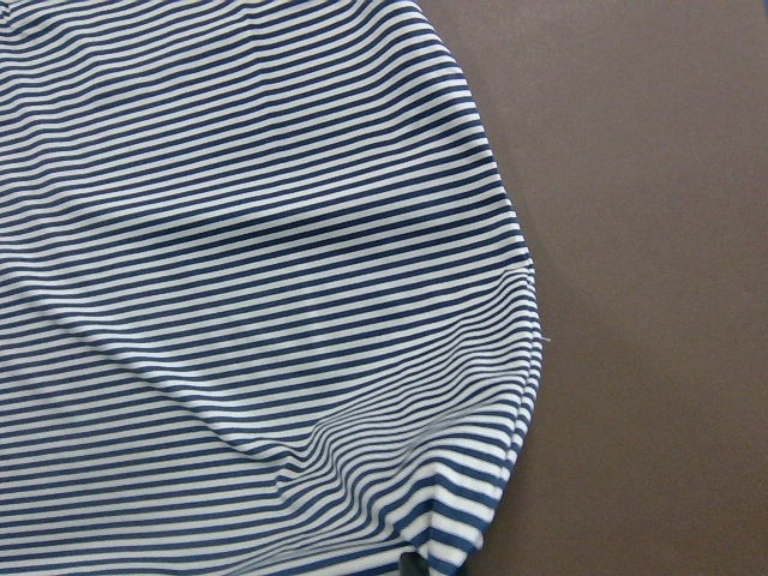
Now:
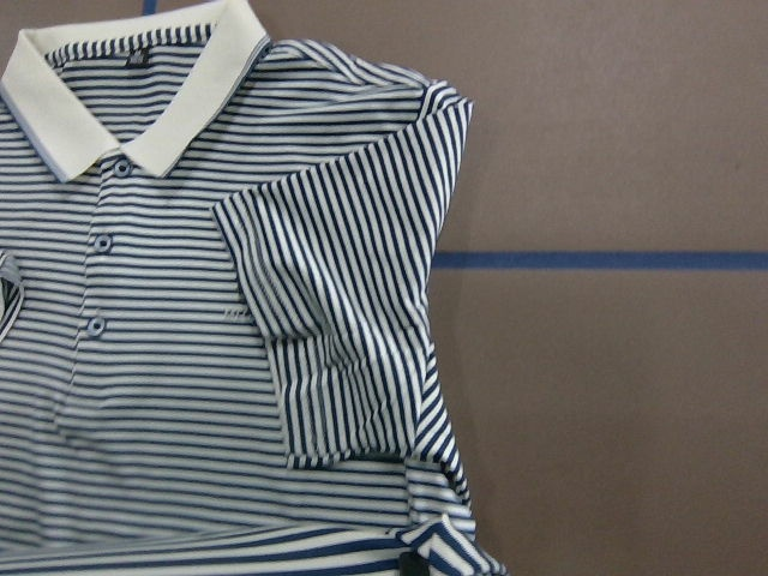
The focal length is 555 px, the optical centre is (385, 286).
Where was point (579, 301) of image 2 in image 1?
out of view
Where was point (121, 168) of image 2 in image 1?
out of view
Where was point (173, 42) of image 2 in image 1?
out of view
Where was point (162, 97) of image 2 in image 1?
out of view
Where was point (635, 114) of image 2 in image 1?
out of view
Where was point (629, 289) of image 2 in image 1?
out of view
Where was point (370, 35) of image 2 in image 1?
out of view
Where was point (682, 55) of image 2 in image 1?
out of view
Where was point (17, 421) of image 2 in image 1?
out of view
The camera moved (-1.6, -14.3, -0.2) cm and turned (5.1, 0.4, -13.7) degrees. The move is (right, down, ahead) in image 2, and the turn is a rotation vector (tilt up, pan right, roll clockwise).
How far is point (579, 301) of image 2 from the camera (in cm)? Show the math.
Same point in image 1: out of view, so can't triangulate
Depth ≈ 29.6 cm
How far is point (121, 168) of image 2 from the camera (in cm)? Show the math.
Same point in image 1: out of view, so can't triangulate
Depth ≈ 35.0 cm
